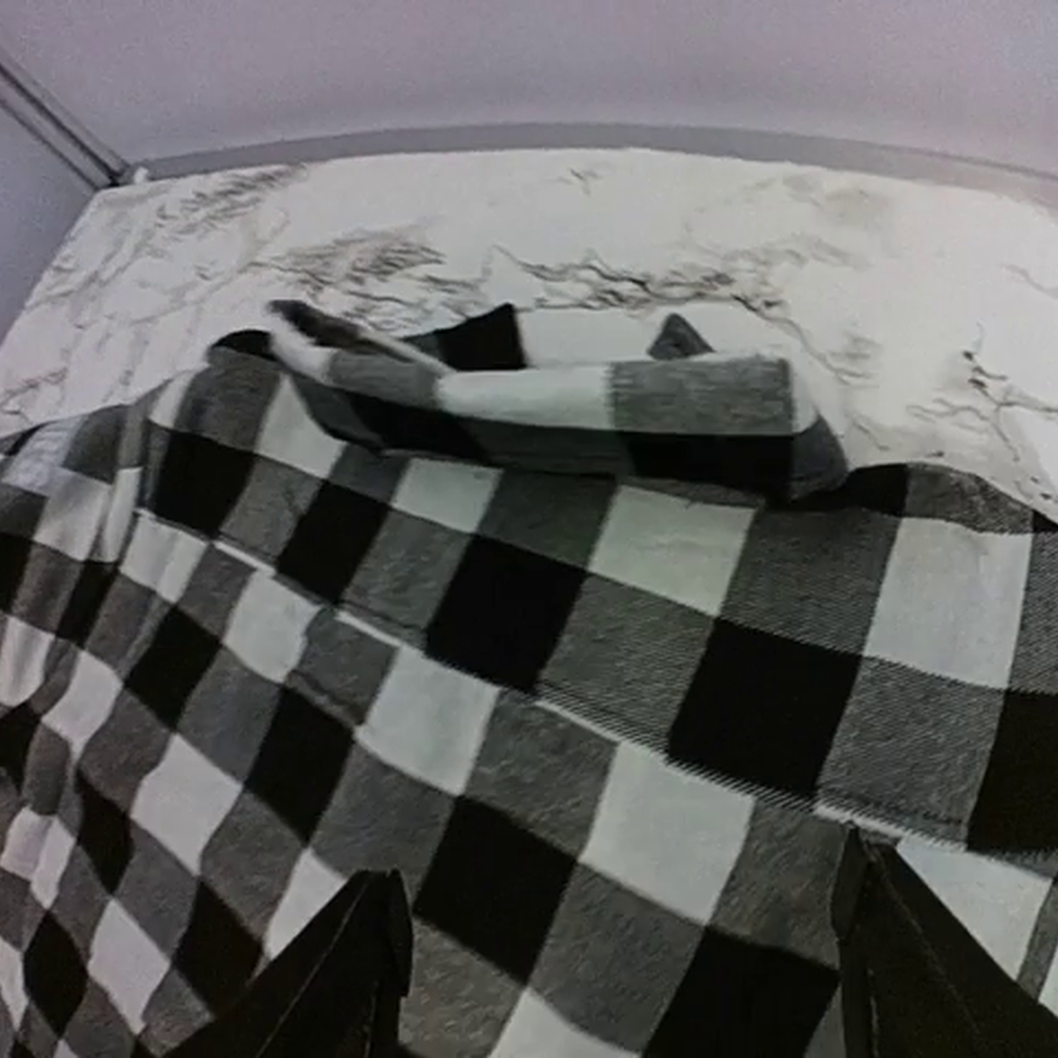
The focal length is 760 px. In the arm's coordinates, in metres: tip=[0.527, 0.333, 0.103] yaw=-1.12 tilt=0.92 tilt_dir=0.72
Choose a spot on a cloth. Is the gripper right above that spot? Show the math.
Cloth: pixel (265, 655)
Where the gripper would land: (720, 873)
Offset right in the picture ≈ -0.155 m
Offset up in the picture ≈ 0.068 m
Picture right, in the arm's axes = (cos(yaw), sin(yaw)) = (cos(-1.12), sin(-1.12)) = (0.436, -0.900)
Picture up, in the arm's axes = (-sin(yaw), cos(yaw)) = (0.900, 0.436)
Move = offset right × picture right + offset up × picture up = -0.155 × (0.436, -0.900) + 0.068 × (0.900, 0.436) = (-0.006, 0.169) m
New position = tip + move = (0.527, 0.333) + (-0.006, 0.169) = (0.521, 0.502) m
Distance to move = √((-0.006)² + 0.169²) = 0.169 m
Lined up (within 0.02 m)? 0.169 ≥ 0.02, so no
